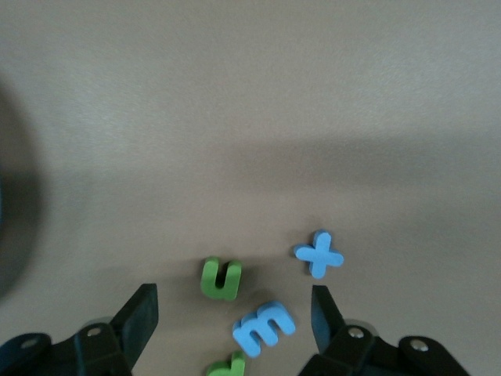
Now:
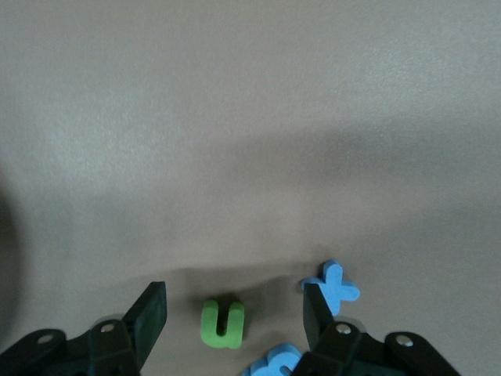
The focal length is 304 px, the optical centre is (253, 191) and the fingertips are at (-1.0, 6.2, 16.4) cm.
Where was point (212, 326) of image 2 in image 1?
[212, 279]
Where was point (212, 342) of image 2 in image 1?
[210, 294]
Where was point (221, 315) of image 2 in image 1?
[221, 270]
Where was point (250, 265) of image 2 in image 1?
[249, 235]
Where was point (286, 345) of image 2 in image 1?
[276, 302]
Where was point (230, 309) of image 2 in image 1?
[229, 266]
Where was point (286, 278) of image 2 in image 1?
[280, 243]
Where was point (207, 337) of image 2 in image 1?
[206, 289]
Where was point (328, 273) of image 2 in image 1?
[318, 240]
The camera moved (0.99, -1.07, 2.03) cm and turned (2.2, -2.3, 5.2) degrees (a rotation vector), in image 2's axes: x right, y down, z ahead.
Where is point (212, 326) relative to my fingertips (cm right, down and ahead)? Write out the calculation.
In image 1: (212, 279)
Lens distortion: small
Corrected for the turn = (212, 279) rotated by (-2.2, 2.3, -5.2) degrees = (233, 294)
Shift in y = 294 - 326 = -32 px
Pixels from centre = 294 - 191 = 103 px
Depth = (focal length × move down - pixels from centre × move ahead) / shift = (304 × (-1.07) - 103 × 2.03) / (-32) = (-325.28 - 209.09) / (-32) = -534.37 / (-32) = 16.7 cm
Right of the camera = (x - centre x) × depth / focal length = (212 - 253) × 16.7 / 304 = -2.3 cm
Down from the camera = (y - centre y) × depth / focal length = (326 - 191) × 16.7 / 304 = 7.4 cm
From the fingertips = (right, down, depth) - fingertips = (-2.3, 7.4, 16.7) - (-1.0, 6.2, 16.4) = (-1.3, 1.2, 0.3) cm
Is that point where the fingertips would close? maybe
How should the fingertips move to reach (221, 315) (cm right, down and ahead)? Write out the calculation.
In image 1: (221, 270)
Lens distortion: small
Corrected for the turn = (221, 270) rotated by (-2.2, 2.3, -5.2) degrees = (241, 284)
Shift in y = 284 - 315 = -31 px
Pixels from centre = 284 - 191 = 93 px
Depth = (focal length × move down - pixels from centre × move ahead) / shift = (304 × (-1.07) - 93 × 2.03) / (-31) = (-325.28 - 188.79) / (-31) = -514.07 / (-31) = 16.6 cm
Right of the camera = (x - centre x) × depth / focal length = (221 - 253) × 16.6 / 304 = -1.7 cm
Down from the camera = (y - centre y) × depth / focal length = (315 - 191) × 16.6 / 304 = 6.8 cm
From the fingertips = (right, down, depth) - fingertips = (-1.7, 6.8, 16.6) - (-1.0, 6.2, 16.4) = (-0.7, 0.6, 0.2) cm
Is that point where the fingertips would close? yes
